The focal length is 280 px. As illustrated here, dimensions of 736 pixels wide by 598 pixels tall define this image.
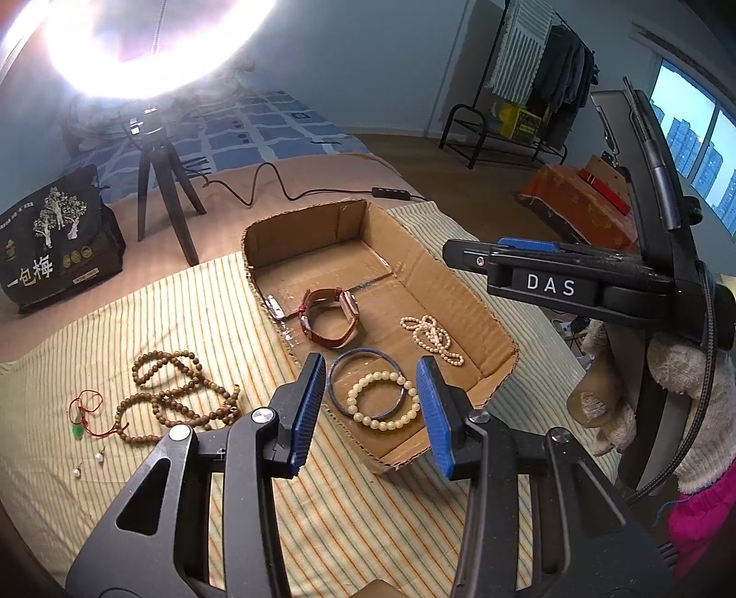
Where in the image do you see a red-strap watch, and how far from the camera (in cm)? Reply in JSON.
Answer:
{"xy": [329, 318], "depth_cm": 28.8}

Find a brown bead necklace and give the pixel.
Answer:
(180, 396)

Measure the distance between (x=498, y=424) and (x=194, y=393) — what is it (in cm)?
24.3

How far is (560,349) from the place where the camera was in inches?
13.07

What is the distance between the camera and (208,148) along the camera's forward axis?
0.566 meters

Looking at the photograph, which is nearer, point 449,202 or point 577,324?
point 577,324

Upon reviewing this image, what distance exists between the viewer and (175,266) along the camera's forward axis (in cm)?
30.2

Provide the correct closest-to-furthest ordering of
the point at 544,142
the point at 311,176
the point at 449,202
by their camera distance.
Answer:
the point at 311,176
the point at 449,202
the point at 544,142

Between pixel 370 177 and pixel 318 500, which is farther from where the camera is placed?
pixel 370 177

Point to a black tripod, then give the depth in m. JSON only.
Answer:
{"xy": [174, 203], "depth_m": 0.270}

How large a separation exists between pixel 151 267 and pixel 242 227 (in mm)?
145

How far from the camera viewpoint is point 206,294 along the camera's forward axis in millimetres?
278

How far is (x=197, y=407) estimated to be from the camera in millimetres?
199

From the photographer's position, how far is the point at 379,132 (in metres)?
1.734

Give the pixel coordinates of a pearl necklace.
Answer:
[433,338]

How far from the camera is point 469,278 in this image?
375mm

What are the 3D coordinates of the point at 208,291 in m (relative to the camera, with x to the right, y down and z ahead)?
(-0.179, 0.001, 0.281)

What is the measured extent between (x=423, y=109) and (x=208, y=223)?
1.926m

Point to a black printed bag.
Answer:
(55, 244)

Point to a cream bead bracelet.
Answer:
(384, 407)

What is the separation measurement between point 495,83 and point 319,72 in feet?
3.566

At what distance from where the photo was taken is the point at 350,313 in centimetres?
27.0

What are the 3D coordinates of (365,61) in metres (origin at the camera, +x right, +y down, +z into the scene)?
(-0.019, -1.369, 1.287)
